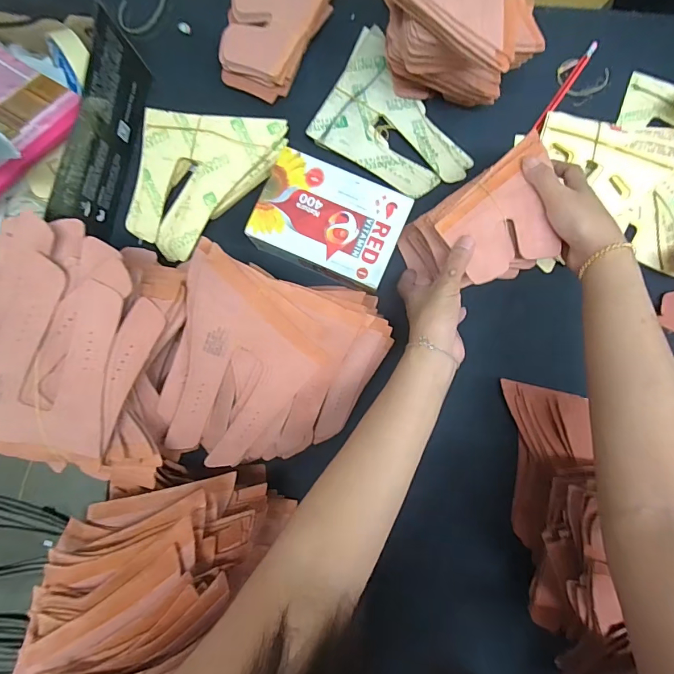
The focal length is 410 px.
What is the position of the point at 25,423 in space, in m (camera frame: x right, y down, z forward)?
(-0.248, 0.069, 0.335)

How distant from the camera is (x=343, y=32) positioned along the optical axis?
20.60 inches

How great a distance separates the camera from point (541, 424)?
448 millimetres

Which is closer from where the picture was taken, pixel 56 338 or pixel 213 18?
pixel 56 338

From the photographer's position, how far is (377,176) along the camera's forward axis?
498 mm

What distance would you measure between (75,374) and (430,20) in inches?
16.41

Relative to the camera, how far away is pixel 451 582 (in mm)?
507

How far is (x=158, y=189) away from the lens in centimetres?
49.9

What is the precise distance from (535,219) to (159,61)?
19.93 inches

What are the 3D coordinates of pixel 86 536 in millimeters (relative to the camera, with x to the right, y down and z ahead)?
(-228, 181, 381)

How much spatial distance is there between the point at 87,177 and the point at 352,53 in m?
0.35

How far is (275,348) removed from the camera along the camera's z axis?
0.37 metres

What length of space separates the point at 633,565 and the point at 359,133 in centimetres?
49.1

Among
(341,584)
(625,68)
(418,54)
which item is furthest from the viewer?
(625,68)

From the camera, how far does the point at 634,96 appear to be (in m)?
0.50

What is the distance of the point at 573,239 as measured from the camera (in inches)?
15.15

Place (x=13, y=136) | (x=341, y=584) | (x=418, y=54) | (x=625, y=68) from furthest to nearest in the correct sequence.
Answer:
(x=625, y=68)
(x=13, y=136)
(x=418, y=54)
(x=341, y=584)

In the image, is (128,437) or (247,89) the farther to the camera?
(247,89)

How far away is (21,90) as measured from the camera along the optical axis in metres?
0.47

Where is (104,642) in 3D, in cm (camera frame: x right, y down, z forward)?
(-16.9, 22.1, 30.6)

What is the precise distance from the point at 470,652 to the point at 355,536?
307 millimetres

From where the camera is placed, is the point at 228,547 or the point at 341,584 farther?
the point at 228,547

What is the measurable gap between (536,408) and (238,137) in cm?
46.6
